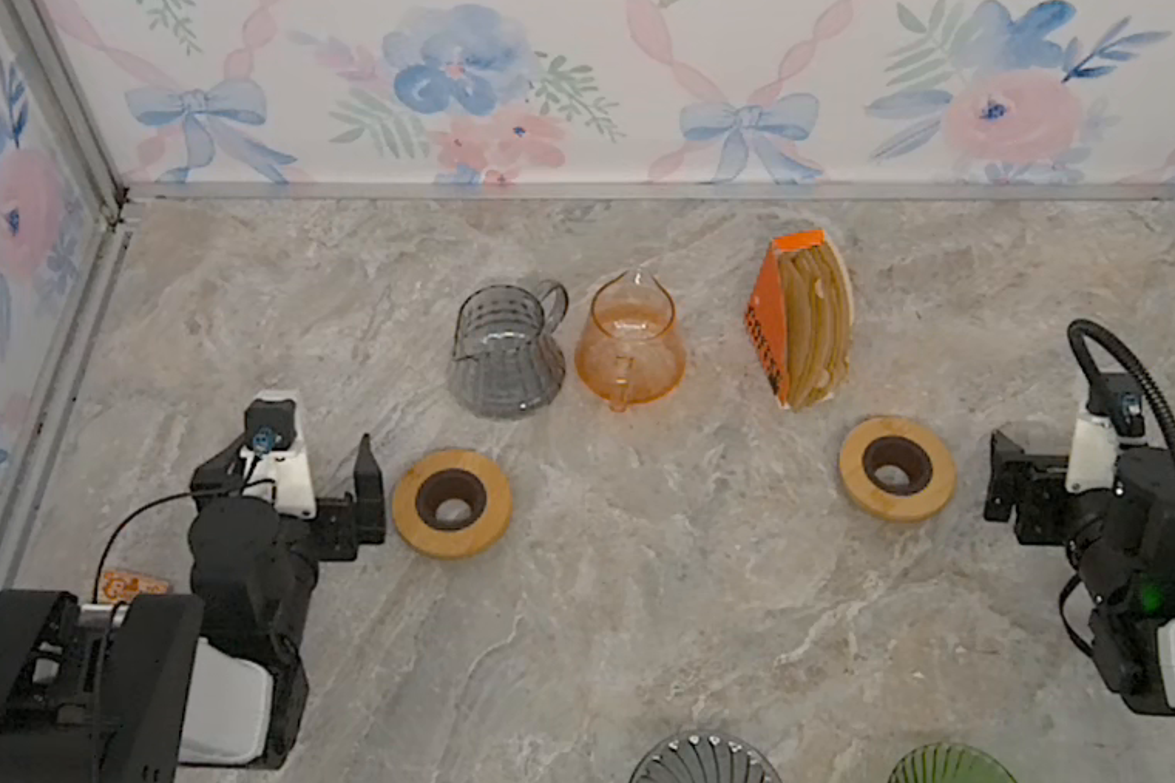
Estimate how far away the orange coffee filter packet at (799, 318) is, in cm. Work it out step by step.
Real size ~ 16.8 cm
Edges: (799, 227), (799, 410)
Size in the image = 410 - 227 = 183 px
Focal length ~ 1150 px
Distance = focal length * real size / size in the image = 1150 * 16.8 / 183 = 105.6 cm
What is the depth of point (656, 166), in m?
1.270
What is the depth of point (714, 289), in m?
1.168
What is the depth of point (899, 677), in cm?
90.6
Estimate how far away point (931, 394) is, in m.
1.088
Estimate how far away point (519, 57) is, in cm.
116.1
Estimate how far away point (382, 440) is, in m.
1.048
